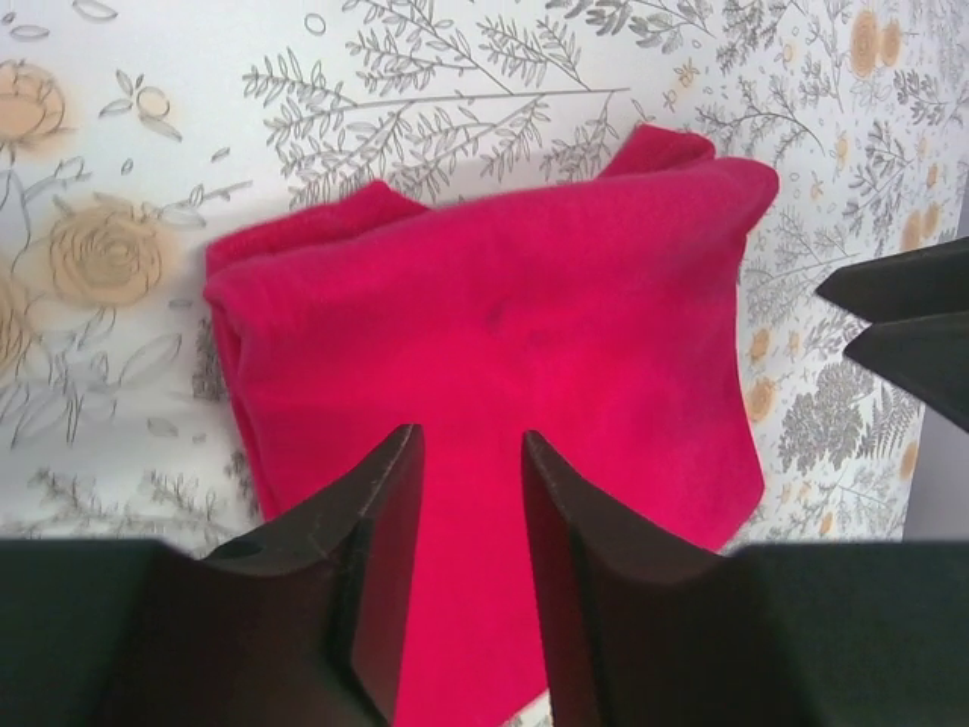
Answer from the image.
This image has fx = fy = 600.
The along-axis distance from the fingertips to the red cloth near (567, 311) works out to 8.3 centimetres.
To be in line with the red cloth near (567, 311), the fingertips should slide 3.7 centimetres to the right.
